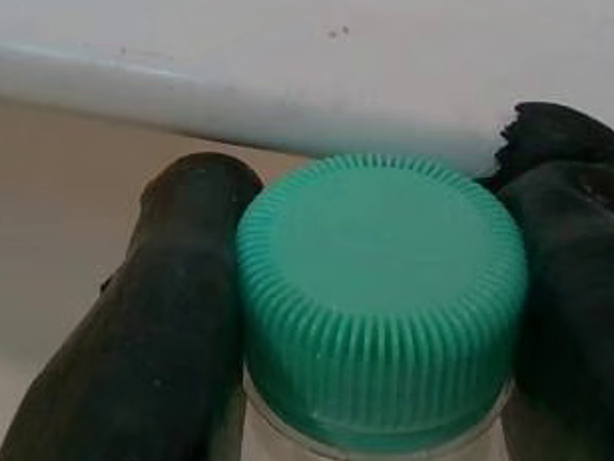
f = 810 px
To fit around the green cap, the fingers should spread 1.0 in.
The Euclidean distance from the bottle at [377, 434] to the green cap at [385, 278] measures 0.6 in.
